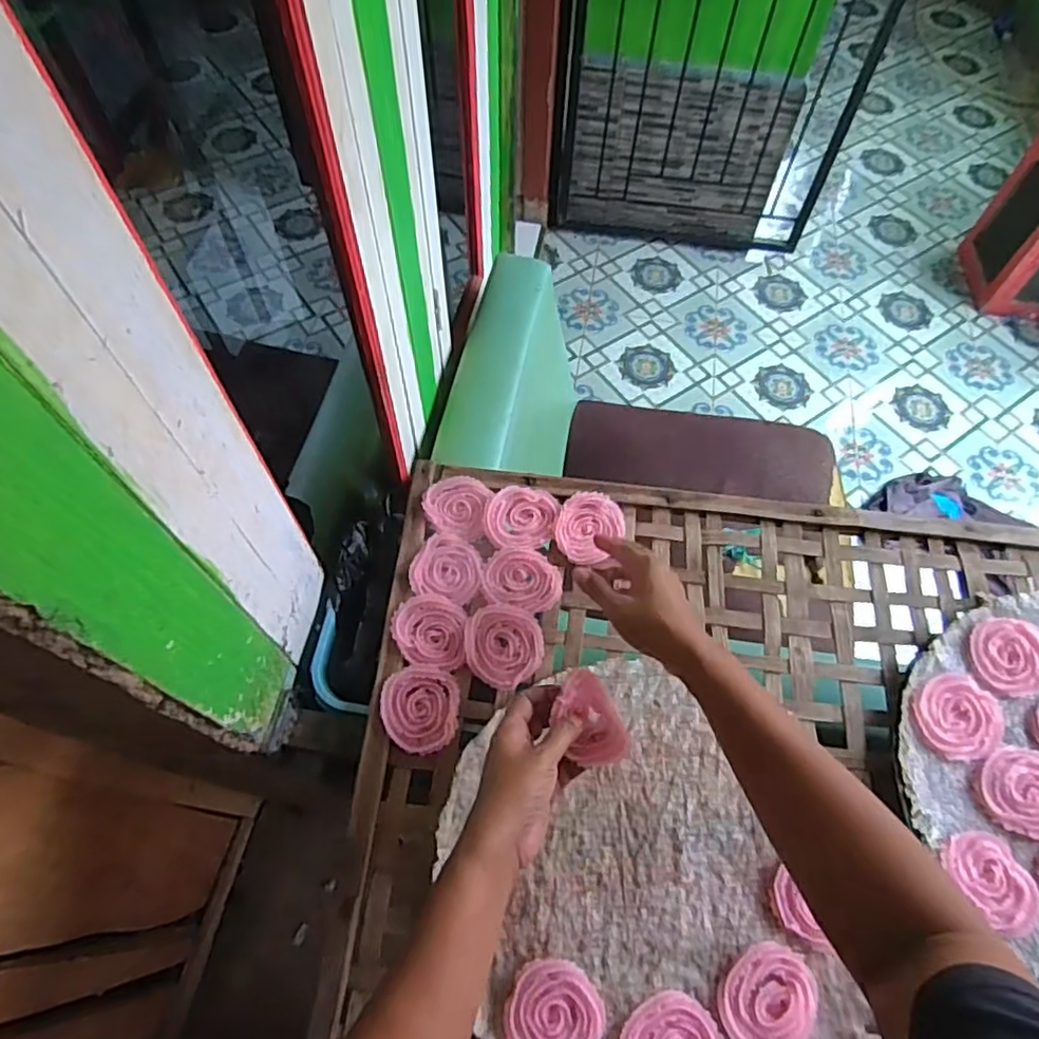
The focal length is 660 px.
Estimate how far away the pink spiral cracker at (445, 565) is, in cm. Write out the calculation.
Opposite edges: (411, 562), (481, 581)
Actual size ≈ 7.6 cm
Apparent size = sqrt((481 - 411)^2 + (581 - 562)^2) = 73 px
Distance from the camera = focal length * actual size / apparent size = 660 * 7.6 / 73 = 68.7 cm
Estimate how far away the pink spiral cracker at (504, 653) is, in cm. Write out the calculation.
Opposite edges: (503, 604), (503, 691)
Actual size ≈ 8.6 cm
Apparent size = 691 - 604 = 87 px
Distance from the camera = focal length * actual size / apparent size = 660 * 8.6 / 87 = 65.2 cm
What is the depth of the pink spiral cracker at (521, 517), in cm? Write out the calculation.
Opposite edges: (483, 516), (557, 516)
Actual size ≈ 7.8 cm
Apparent size = 557 - 483 = 74 px
Distance from the camera = focal length * actual size / apparent size = 660 * 7.8 / 74 = 69.6 cm
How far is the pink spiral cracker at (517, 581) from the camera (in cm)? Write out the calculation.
Opposite edges: (482, 581), (562, 581)
Actual size ≈ 8.3 cm
Apparent size = 562 - 482 = 80 px
Distance from the camera = focal length * actual size / apparent size = 660 * 8.3 / 80 = 68.5 cm
